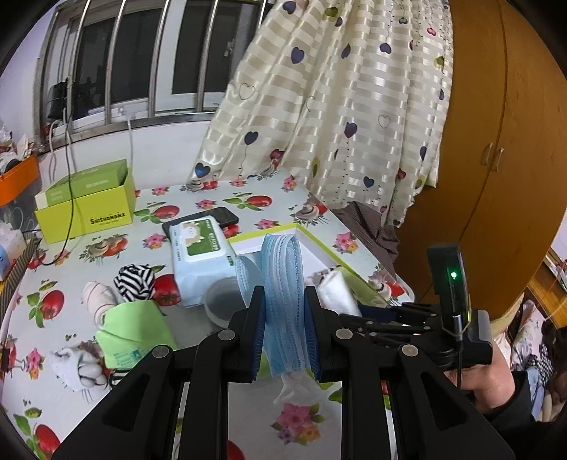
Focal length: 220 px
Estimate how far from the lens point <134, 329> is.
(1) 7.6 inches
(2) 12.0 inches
1
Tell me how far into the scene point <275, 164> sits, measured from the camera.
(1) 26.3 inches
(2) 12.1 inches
1
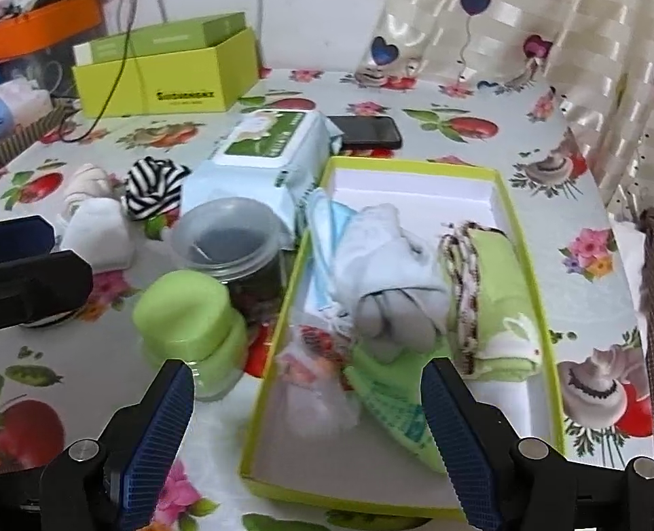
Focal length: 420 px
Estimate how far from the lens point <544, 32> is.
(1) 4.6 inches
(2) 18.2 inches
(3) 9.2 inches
2
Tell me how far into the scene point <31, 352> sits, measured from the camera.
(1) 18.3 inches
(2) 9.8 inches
2
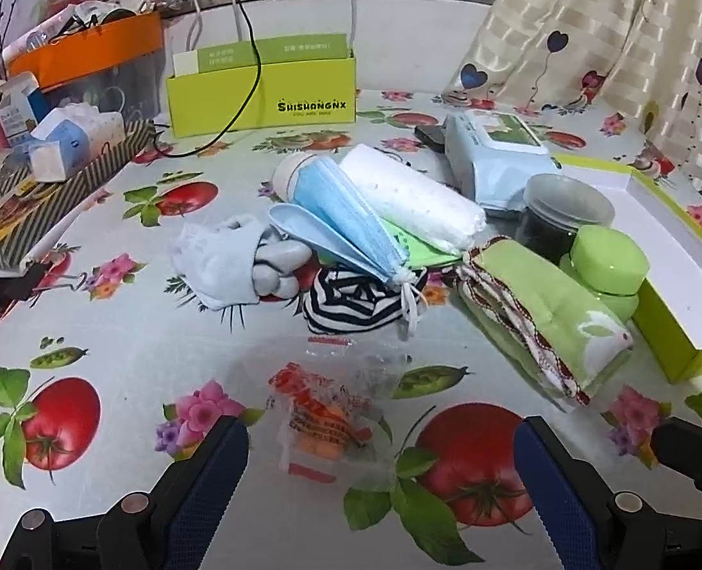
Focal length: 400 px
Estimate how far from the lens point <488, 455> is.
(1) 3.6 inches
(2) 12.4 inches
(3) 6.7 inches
3
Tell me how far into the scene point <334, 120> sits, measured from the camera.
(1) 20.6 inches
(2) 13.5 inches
1
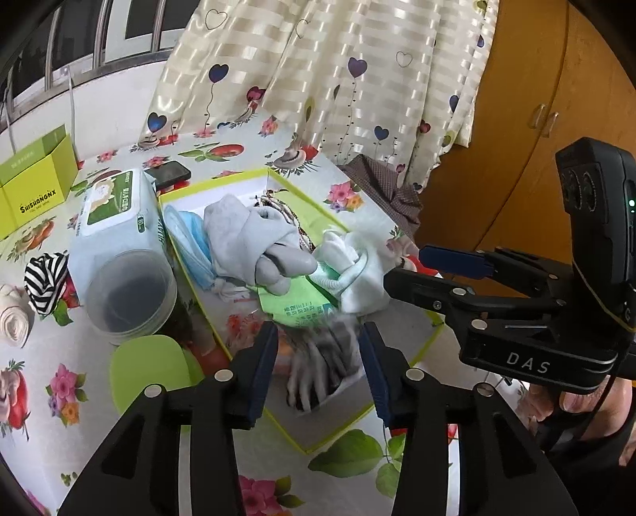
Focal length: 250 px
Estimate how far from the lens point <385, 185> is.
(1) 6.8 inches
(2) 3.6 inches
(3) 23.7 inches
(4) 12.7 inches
3
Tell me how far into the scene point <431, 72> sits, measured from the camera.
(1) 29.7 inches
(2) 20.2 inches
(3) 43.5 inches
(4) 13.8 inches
2
